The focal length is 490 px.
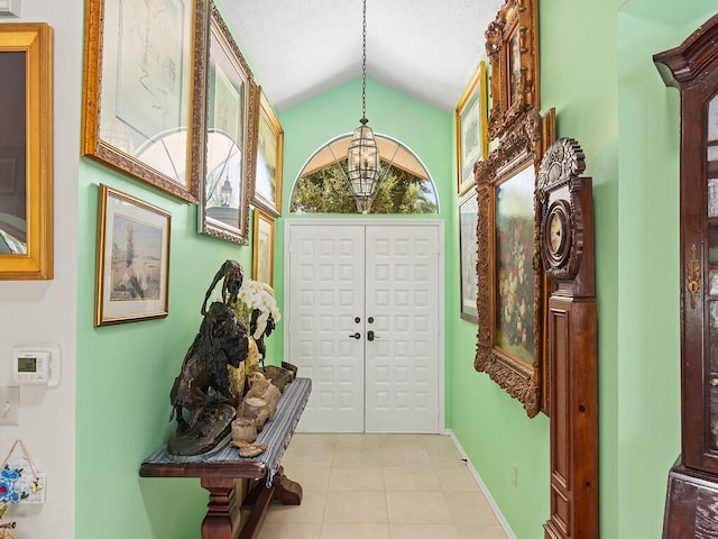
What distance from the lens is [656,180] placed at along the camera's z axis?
64.3 inches

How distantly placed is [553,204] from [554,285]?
0.43 metres

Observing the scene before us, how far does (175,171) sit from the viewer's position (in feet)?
6.96

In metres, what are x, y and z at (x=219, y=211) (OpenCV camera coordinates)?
(-0.79, -0.33, 2.76)

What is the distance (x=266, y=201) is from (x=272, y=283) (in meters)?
0.91

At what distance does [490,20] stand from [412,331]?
2827mm

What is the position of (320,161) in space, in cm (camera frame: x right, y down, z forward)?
(-39, -109, 489)

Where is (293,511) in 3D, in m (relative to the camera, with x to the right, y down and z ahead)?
(-0.43, 1.58, 3.18)

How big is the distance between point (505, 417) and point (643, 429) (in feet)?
4.49

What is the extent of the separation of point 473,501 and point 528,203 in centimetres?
208

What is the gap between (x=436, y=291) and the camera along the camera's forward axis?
484cm

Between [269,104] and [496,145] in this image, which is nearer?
[496,145]

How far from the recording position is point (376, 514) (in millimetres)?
3117

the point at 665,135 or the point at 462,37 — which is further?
the point at 462,37

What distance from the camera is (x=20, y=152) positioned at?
1.39 meters

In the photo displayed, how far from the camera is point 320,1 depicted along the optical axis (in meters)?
3.20

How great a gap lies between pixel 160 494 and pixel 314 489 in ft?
5.47

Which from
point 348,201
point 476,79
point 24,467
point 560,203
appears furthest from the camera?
point 348,201

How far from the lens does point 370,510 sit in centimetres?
318

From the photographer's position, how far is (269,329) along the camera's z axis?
9.43 feet

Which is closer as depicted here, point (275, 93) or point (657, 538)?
point (657, 538)

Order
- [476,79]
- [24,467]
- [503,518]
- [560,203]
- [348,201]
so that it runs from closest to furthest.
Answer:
1. [24,467]
2. [560,203]
3. [503,518]
4. [476,79]
5. [348,201]

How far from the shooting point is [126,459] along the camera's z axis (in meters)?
1.73
